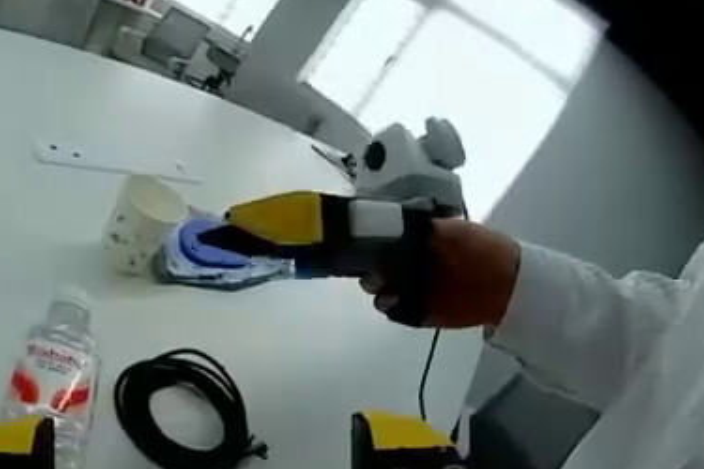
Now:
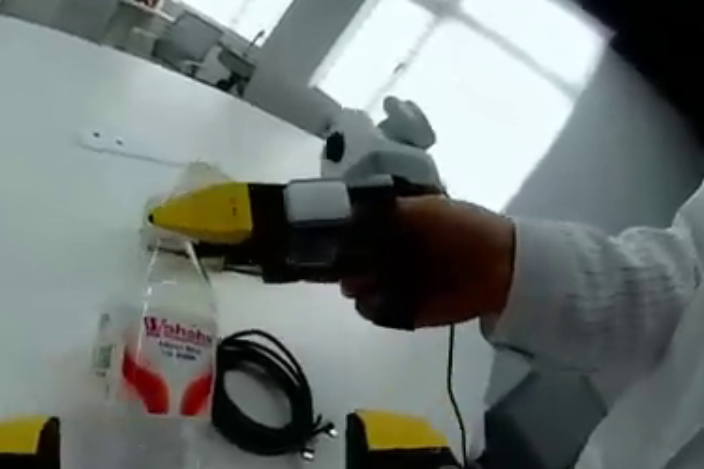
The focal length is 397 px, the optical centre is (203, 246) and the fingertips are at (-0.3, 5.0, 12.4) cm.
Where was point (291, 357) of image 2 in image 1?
[227, 376]
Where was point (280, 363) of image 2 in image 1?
[217, 381]
